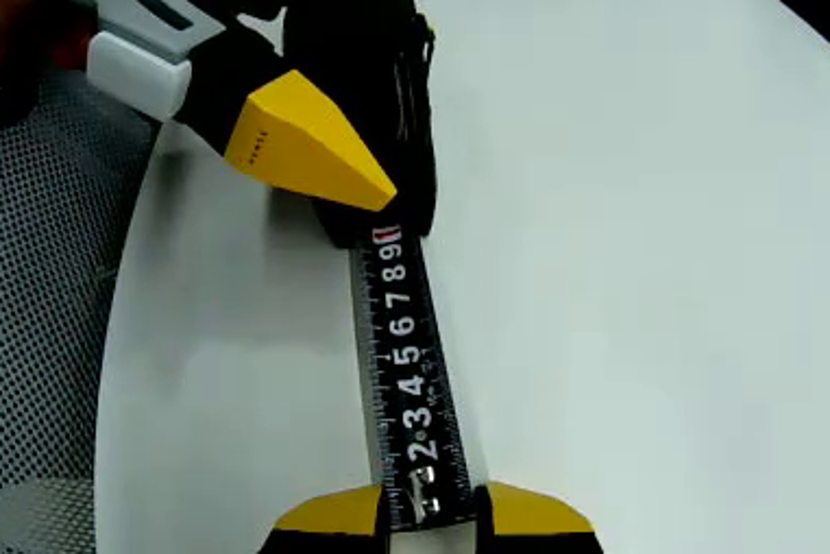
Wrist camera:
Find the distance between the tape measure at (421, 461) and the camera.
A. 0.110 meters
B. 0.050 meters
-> A.
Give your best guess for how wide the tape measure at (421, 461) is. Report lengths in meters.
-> 0.023 meters.
